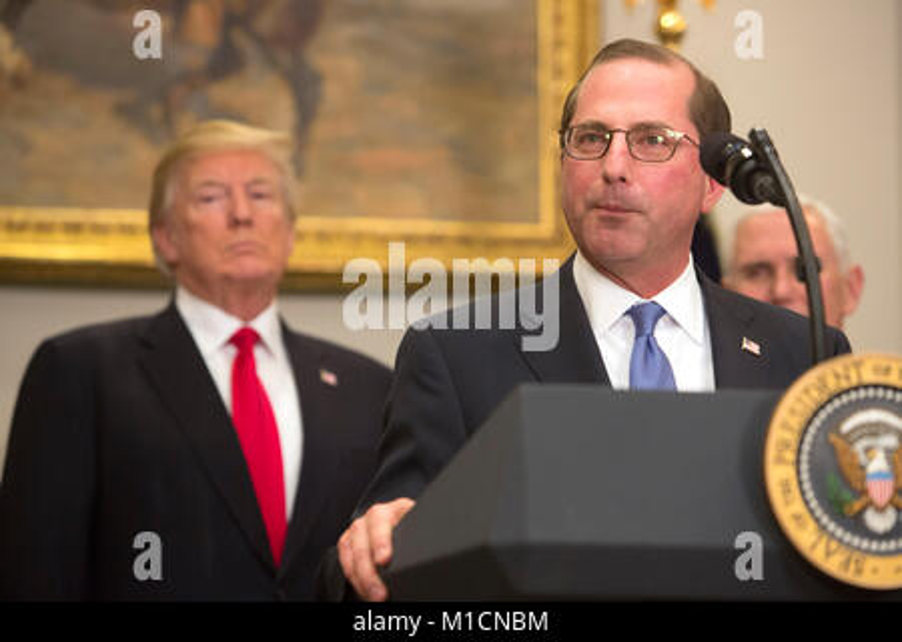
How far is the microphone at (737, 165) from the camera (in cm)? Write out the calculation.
Edges: (703, 140), (783, 206)
True span across the view ≈ 15.6 cm
Span in the image = sqrt((783 - 703)^2 + (206 - 140)^2) = 104 px
Focal length ≈ 3100 px
Depth = focal length * true span / span in the image = 3100 * 15.6 / 104 = 465.0 cm
